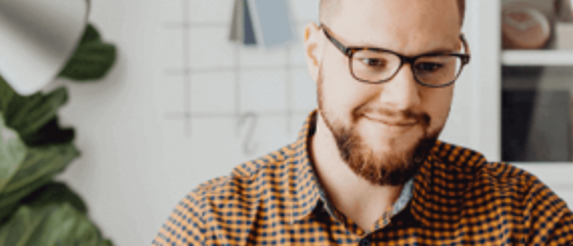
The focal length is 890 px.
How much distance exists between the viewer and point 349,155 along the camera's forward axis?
135cm

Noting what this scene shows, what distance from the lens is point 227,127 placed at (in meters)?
2.51

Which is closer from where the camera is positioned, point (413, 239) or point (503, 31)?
point (413, 239)

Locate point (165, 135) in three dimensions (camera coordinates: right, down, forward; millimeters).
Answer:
(-336, 32, 2480)

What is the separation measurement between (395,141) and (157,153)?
4.13 ft

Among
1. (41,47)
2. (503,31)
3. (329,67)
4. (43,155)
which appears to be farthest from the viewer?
(503,31)

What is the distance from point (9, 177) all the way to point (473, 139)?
1.20 metres

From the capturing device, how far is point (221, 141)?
2509mm

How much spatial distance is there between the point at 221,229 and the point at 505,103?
1356 millimetres

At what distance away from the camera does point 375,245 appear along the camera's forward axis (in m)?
1.35

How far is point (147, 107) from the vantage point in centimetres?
247

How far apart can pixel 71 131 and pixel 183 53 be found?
16.5 inches

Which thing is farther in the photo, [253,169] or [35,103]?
[35,103]

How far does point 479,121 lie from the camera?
244 centimetres

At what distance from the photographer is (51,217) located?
207cm

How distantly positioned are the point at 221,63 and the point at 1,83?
66 cm

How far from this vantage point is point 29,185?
6.85ft

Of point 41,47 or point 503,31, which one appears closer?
point 41,47

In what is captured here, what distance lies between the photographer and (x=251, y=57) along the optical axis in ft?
8.27

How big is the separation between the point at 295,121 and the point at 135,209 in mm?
508

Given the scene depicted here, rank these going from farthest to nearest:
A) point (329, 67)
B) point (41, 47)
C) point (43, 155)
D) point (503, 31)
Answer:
1. point (503, 31)
2. point (43, 155)
3. point (329, 67)
4. point (41, 47)

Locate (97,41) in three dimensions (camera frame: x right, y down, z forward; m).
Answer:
(-0.49, -0.22, 2.31)

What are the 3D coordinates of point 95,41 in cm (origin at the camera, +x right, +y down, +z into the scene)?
(-50, -22, 231)
